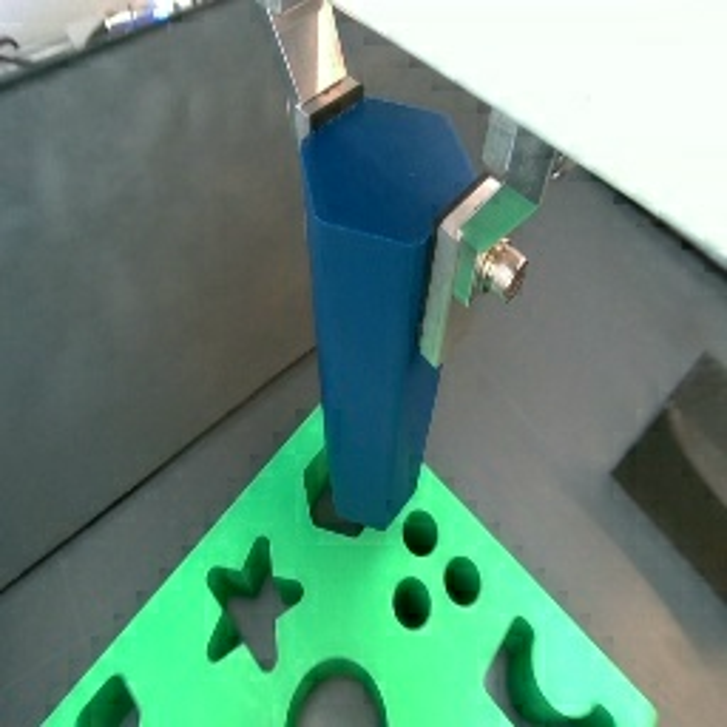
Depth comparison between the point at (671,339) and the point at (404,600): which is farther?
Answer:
The farther one is the point at (671,339).
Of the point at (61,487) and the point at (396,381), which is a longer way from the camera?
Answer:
The farther one is the point at (61,487).
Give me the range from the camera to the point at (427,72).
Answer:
It's roughly 40.9 centimeters from the lens.
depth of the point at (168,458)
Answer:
Roughly 34.0 centimeters.
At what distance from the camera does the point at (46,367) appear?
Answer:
About 29.5 centimeters.
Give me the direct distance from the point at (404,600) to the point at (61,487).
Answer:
About 24.2 centimeters apart.
